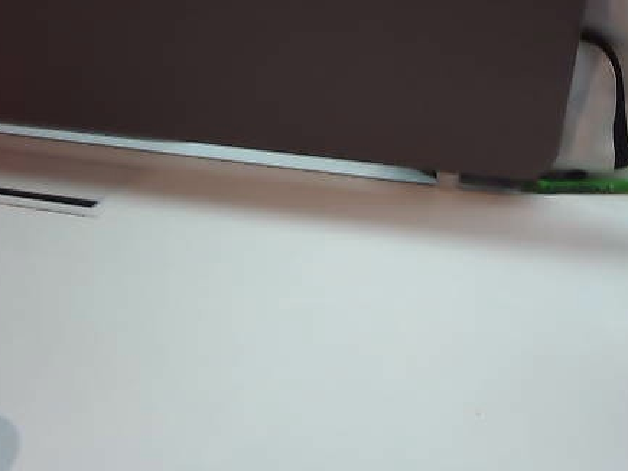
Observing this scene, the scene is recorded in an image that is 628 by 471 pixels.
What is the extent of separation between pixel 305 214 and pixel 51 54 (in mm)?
325

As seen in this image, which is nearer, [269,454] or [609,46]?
[269,454]

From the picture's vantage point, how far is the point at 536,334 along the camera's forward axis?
45.5 cm

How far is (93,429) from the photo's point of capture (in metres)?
0.388

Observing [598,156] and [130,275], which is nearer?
[130,275]

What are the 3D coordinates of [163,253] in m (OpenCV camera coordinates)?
(-0.125, 0.015, 0.558)

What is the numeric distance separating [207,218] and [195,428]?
10.19 inches

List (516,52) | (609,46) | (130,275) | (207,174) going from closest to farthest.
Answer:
1. (130,275)
2. (516,52)
3. (609,46)
4. (207,174)

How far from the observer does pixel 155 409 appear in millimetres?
401

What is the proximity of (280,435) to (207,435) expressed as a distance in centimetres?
4.2

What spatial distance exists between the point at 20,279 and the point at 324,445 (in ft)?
0.960

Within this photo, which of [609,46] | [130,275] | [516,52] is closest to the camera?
[130,275]

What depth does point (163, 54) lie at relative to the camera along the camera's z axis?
0.666 m

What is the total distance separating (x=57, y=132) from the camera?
2.627 feet

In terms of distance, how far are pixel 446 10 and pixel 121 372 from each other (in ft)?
1.287

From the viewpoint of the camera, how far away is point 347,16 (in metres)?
0.592

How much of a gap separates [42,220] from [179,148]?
7.59 inches

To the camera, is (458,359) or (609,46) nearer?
(458,359)

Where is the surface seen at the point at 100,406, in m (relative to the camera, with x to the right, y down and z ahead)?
(-0.128, 0.103, 0.405)

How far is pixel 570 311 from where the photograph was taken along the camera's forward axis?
0.478 m

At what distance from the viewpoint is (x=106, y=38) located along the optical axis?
0.676 meters

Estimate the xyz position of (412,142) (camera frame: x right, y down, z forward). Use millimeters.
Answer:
(96, -91, 636)

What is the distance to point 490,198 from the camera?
2.100 ft
